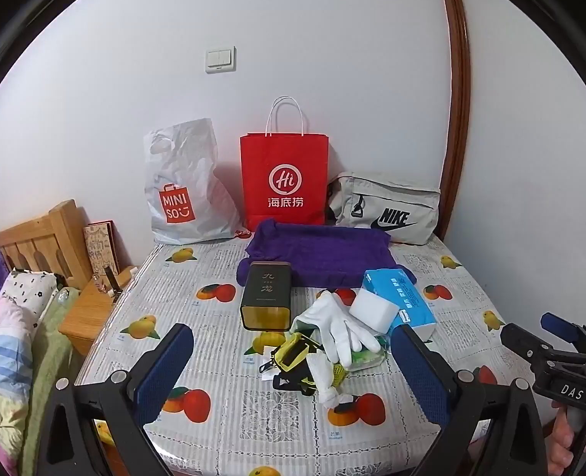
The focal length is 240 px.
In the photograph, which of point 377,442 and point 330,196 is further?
point 330,196

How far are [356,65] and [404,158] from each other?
14.03 inches

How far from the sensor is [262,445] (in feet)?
0.675

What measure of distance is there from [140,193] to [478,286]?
3.567 feet

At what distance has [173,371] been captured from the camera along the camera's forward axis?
0.076 m

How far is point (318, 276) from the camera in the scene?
0.468 m

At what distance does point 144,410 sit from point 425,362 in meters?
0.104

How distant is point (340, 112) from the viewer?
0.643 meters

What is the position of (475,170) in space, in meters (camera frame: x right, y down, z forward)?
(0.628, -0.250, 0.614)

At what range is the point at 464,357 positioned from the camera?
0.304m

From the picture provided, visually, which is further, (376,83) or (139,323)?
(376,83)

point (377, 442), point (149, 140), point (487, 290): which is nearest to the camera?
point (377, 442)

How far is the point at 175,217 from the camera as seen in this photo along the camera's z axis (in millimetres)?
543

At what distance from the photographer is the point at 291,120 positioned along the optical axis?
645mm

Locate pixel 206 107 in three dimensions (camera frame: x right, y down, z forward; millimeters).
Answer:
(-255, -394, 596)

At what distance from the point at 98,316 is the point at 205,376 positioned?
566 millimetres

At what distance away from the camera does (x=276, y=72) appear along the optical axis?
0.568 metres

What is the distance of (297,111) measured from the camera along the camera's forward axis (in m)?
0.633

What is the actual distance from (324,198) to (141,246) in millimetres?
702

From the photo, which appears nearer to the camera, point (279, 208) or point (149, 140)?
point (149, 140)

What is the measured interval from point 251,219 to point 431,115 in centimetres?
71.8

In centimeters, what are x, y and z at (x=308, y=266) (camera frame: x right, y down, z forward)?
(3.5, 6.4, 53.4)

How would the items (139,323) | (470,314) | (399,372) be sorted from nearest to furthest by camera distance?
(399,372) < (139,323) < (470,314)
